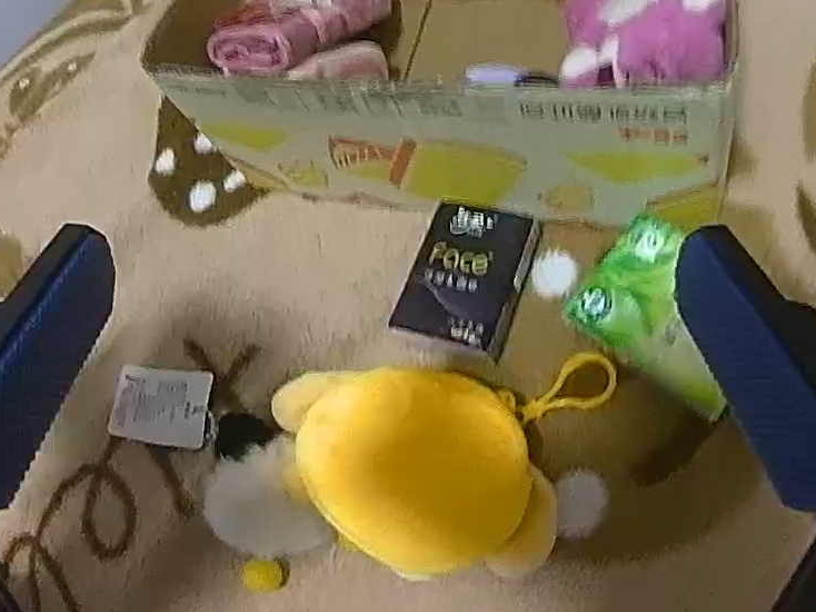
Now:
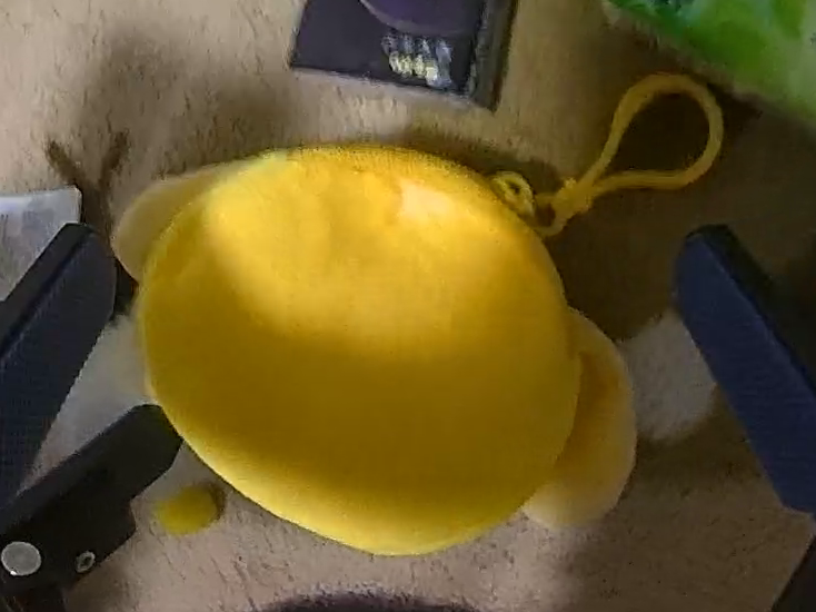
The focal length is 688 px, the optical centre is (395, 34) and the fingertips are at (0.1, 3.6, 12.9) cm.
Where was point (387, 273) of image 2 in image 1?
[440, 428]
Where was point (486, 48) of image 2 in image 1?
[499, 329]
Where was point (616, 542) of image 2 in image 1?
[541, 594]
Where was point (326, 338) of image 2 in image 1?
[405, 455]
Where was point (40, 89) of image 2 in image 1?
[184, 305]
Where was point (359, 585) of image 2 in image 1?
out of view
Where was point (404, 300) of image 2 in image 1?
[447, 442]
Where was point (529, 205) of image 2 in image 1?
[514, 407]
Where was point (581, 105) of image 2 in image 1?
[544, 364]
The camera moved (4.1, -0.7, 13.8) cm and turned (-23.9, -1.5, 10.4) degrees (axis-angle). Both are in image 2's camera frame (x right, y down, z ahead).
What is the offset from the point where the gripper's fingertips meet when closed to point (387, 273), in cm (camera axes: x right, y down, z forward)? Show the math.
In image 1: (440, 428)
Lens distortion: too large to triangulate
Depth ≈ 12.0 cm
Right of the camera = (x - centre x) * depth / focal length = (387 - 395) * 12.0 / 688 = -0.1 cm
Down from the camera = (y - centre y) * depth / focal length = (273 - 34) * 12.0 / 688 = 4.2 cm
Offset = (right, down, depth) - fingertips = (-0.1, 4.2, 12.0) - (0.1, 3.6, 12.9) = (-0.2, 0.6, -0.9) cm
If I closed now, would that point be between the fingertips? yes
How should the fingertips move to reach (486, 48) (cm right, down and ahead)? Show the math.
In image 1: (499, 329)
Lens distortion: too large to triangulate
Depth ≈ 14.4 cm
Right of the camera = (x - centre x) * depth / focal length = (486 - 395) * 14.4 / 688 = 1.9 cm
Down from the camera = (y - centre y) * depth / focal length = (48 - 34) * 14.4 / 688 = 0.3 cm
Offset = (right, down, depth) - fingertips = (1.9, 0.3, 14.4) - (0.1, 3.6, 12.9) = (1.8, -3.3, 1.5) cm
If I closed now, would that point be between the fingertips? no
